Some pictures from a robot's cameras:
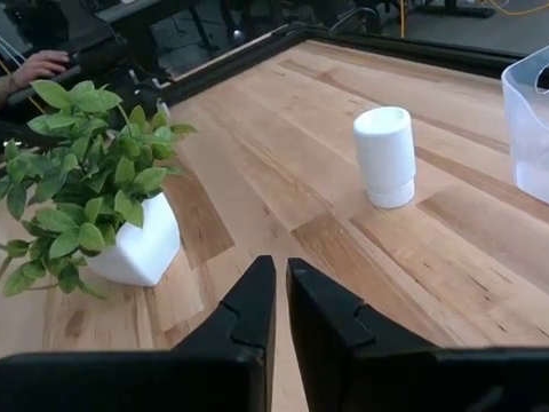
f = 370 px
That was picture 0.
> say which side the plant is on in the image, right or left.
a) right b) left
b
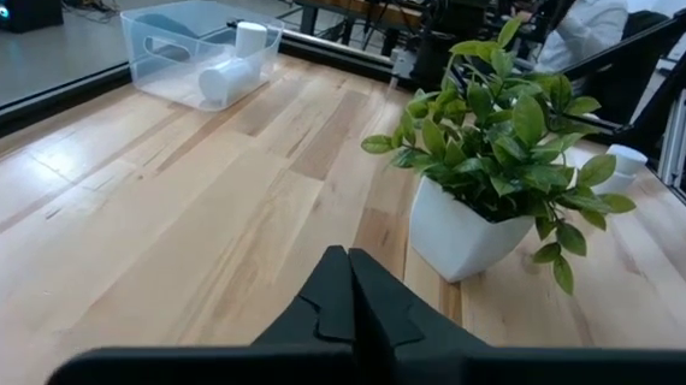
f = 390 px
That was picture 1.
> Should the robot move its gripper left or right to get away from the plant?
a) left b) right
a
